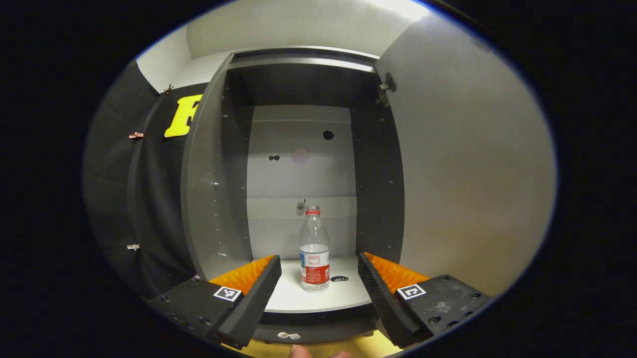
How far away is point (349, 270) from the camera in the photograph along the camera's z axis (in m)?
0.369

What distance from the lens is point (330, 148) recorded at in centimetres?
48.8

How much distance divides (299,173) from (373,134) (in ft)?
0.790

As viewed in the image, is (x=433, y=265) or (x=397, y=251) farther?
(x=397, y=251)

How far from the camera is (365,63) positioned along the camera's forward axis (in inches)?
10.92

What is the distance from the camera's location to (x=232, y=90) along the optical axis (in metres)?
0.277

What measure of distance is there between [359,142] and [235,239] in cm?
44.9

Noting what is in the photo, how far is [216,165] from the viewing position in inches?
10.40

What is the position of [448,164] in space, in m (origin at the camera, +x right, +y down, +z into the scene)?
(0.160, -0.022, 0.146)

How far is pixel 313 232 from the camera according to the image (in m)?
0.299

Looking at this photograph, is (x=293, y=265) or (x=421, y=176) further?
(x=293, y=265)

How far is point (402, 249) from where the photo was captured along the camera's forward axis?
0.225 metres

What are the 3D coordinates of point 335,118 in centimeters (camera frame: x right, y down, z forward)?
(6.1, -24.3, 50.6)

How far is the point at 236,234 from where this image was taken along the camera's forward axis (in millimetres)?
338

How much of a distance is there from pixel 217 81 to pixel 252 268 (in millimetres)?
341

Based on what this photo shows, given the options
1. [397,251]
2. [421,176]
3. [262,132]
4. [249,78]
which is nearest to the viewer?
[421,176]

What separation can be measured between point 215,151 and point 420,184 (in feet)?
1.179

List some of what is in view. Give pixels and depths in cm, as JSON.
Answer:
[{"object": "cabinet", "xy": [219, 164], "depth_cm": 27.6}]
